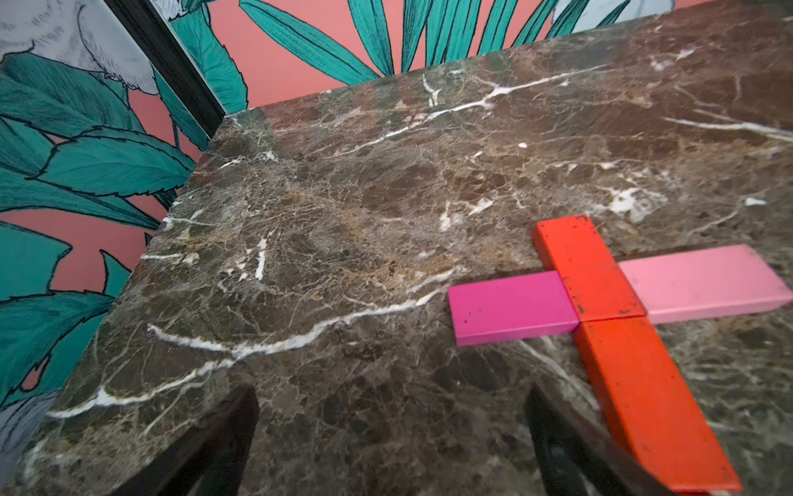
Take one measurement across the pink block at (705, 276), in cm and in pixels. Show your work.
Physical size ≈ 3.2 cm
Edges: (702, 250), (711, 317)
Apparent size = √((711 − 702)² + (317 − 250)²) = 68 px
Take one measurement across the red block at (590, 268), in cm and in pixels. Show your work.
Physical size ≈ 3.2 cm
Edges: (564, 285), (612, 256)
Apparent size = √((612 − 564)² + (285 − 256)²) = 56 px
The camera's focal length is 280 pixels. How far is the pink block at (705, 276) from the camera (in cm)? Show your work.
Depth = focal length × physical size / apparent size = 280 × 3.2 / 68 = 13.2 cm
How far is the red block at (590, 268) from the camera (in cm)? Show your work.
Depth = focal length × physical size / apparent size = 280 × 3.2 / 56 = 16.0 cm
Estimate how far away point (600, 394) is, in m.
0.129
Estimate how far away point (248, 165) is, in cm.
30.9
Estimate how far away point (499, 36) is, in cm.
35.6
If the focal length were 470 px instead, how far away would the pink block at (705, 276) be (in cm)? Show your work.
Depth = focal length × physical size / apparent size = 470 × 3.2 / 68 = 22.1 cm
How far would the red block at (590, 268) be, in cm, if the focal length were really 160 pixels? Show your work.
Depth = focal length × physical size / apparent size = 160 × 3.2 / 56 = 9.1 cm
